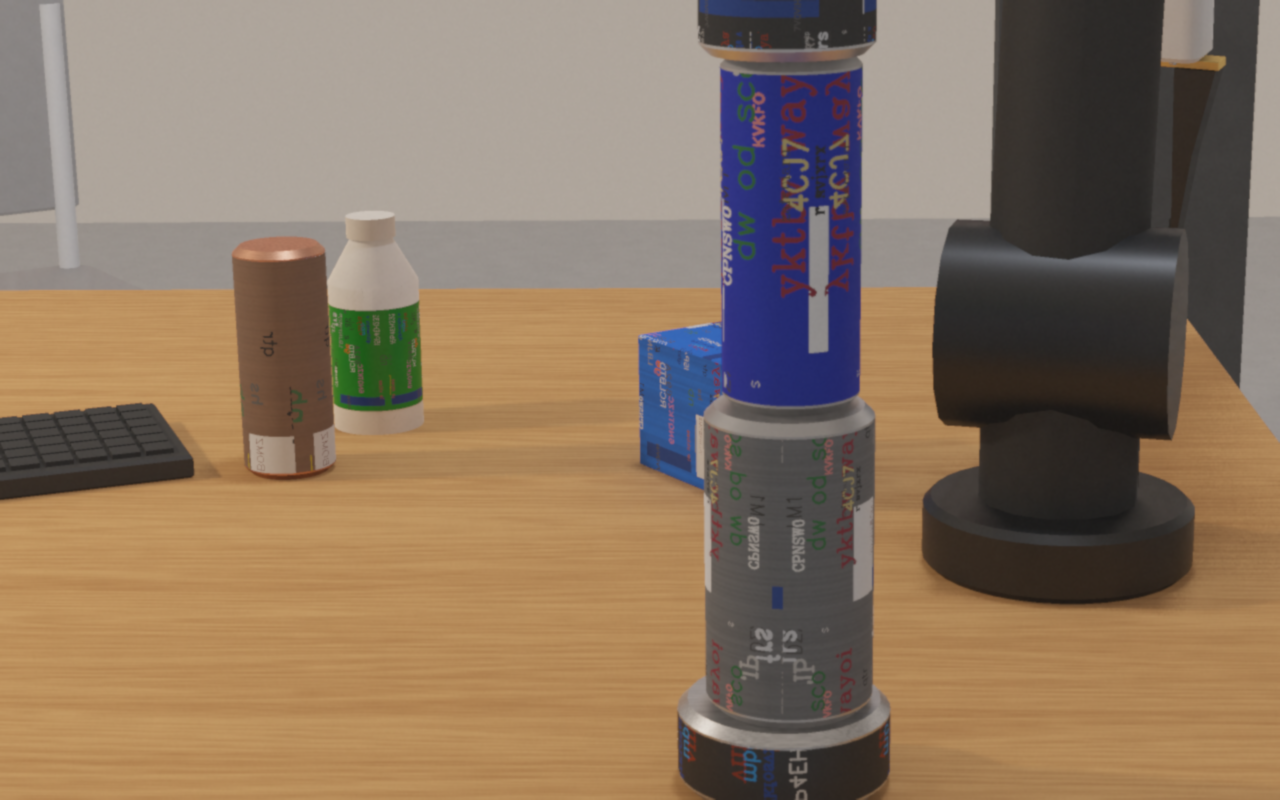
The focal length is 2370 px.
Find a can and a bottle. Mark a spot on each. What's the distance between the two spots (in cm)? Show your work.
Can: at (789, 563), depth ≈ 89.4 cm
Bottle: at (375, 331), depth ≈ 144.0 cm
Offset across the image ≈ 24.0 cm
Depth offset = 144.0 - 89.4 = 54.6 cm
Distance = sqrt(offset across the image^2 + depth offset^2) = sqrt(24.0^2 + 54.6^2) = 59.6 cm
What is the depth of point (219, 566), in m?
1.221
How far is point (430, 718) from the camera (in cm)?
102.1
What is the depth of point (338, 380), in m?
1.459
